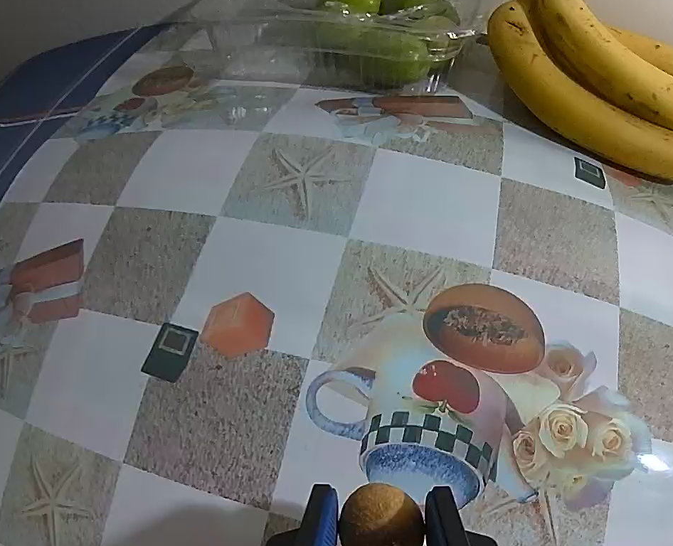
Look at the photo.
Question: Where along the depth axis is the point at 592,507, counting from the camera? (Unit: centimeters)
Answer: ~13.0 centimeters.

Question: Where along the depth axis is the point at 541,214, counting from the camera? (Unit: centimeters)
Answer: ~20.5 centimeters.

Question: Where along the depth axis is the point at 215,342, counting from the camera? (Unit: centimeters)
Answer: ~17.6 centimeters.

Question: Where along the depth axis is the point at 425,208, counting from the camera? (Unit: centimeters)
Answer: ~20.8 centimeters.

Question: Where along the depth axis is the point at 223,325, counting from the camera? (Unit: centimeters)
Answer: ~18.0 centimeters.

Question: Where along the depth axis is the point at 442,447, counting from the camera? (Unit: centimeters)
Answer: ~14.7 centimeters.

